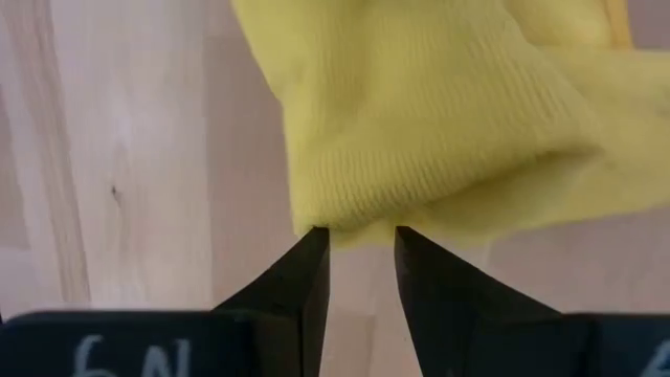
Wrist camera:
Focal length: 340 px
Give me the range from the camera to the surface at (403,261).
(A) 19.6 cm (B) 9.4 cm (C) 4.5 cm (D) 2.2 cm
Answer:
B
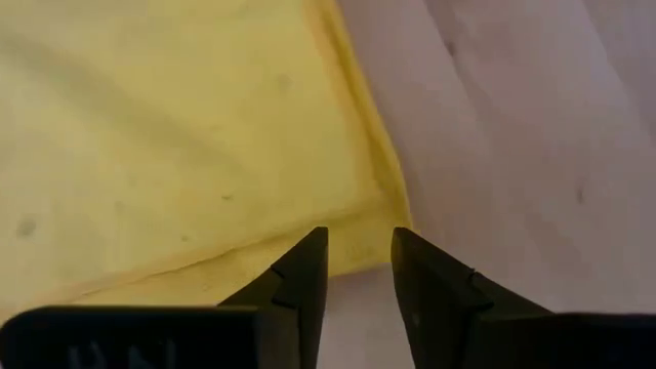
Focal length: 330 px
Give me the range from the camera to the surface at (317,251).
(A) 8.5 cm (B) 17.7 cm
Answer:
A
